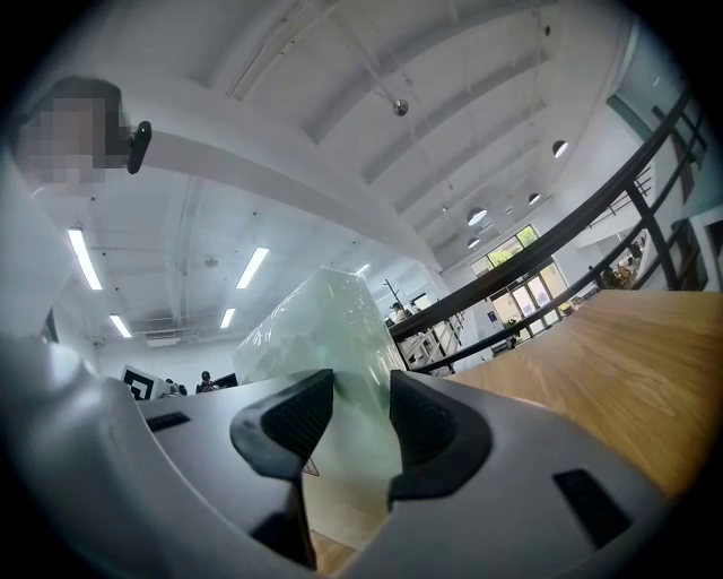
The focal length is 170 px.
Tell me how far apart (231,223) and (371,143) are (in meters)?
2.831

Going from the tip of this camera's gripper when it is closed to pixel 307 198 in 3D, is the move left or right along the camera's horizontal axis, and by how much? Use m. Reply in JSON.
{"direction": "left", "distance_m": 0.407}

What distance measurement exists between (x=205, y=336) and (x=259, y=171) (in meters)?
5.537

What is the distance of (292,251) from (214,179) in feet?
11.144

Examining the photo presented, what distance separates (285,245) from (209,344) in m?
3.905

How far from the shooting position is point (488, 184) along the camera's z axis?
13.418ft

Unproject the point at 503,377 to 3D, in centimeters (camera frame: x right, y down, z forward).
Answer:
(38.2, 24.0, 34.0)

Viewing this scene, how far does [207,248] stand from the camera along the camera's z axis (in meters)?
2.540

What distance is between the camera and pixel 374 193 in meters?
3.367

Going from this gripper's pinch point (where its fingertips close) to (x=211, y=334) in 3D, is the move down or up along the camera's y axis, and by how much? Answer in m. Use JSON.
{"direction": "down", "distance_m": 1.405}

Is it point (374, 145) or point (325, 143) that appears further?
point (374, 145)

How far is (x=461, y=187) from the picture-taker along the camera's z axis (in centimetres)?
395.1

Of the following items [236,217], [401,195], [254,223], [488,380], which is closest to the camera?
[488,380]

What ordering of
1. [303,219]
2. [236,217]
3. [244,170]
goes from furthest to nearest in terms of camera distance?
[303,219] → [236,217] → [244,170]

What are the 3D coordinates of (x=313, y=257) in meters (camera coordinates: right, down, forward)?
(-1.286, -0.831, 4.693)

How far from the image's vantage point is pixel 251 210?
2.547 m

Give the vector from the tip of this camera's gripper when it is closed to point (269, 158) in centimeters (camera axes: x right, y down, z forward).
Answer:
(-60.4, -92.6, 81.8)

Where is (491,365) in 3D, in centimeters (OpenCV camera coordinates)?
(41.9, 25.0, 42.9)

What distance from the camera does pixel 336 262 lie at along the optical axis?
218.00 inches

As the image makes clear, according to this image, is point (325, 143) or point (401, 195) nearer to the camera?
point (325, 143)

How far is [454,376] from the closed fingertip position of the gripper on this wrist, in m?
0.597

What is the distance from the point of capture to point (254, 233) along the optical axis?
2988 mm

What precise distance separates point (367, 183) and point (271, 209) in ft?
6.323

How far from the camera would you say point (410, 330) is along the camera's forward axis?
738 mm

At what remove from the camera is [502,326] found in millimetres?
5447

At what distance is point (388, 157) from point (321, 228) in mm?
2130

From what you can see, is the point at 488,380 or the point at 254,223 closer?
the point at 488,380
